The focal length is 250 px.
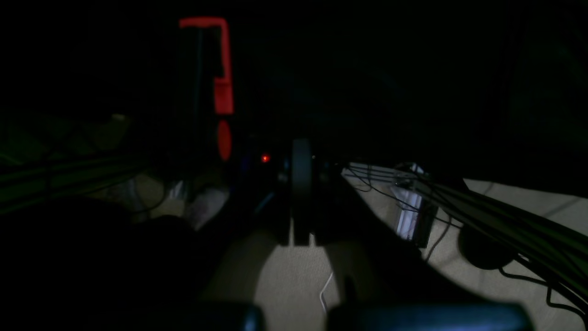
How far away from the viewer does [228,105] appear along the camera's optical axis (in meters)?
0.156

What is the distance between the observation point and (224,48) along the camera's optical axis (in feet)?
0.481

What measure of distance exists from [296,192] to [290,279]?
1047 millimetres

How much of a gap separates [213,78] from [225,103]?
0.053 ft

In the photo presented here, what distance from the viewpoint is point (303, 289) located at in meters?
1.038

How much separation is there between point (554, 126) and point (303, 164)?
6.36 inches

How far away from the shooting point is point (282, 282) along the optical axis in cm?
104.2

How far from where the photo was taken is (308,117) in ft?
0.521

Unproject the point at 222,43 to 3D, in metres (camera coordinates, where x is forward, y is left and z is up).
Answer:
(0.146, 0.045, 0.073)

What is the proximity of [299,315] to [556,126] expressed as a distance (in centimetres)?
112.9

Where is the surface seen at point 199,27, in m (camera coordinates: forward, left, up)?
(0.144, 0.058, 0.082)

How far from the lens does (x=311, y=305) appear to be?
104.7 centimetres

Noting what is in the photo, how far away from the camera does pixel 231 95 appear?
0.159m

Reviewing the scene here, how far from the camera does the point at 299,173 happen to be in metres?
0.095

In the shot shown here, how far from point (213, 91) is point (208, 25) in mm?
38

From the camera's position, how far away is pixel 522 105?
147 millimetres

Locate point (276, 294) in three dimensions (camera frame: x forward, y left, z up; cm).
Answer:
(105.2, 9.5, -53.3)
